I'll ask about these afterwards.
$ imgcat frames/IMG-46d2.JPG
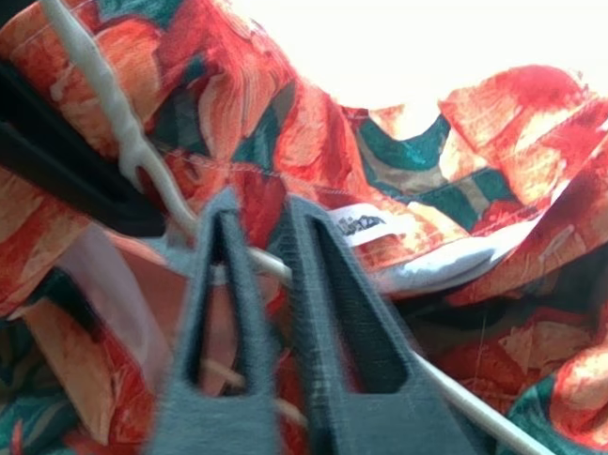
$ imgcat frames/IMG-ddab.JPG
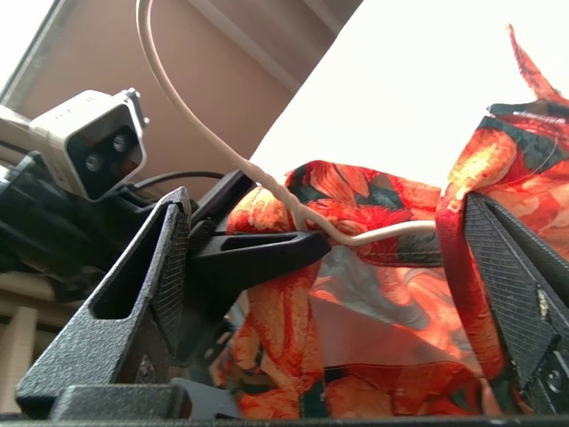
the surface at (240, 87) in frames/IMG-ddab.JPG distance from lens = 64 in.
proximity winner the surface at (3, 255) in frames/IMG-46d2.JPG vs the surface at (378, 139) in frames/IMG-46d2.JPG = The surface at (3, 255) in frames/IMG-46d2.JPG.
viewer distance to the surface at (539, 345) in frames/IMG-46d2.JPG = 11 in.
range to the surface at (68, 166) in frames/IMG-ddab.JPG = 7 in.
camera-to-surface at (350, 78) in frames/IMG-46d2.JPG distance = 14 in.
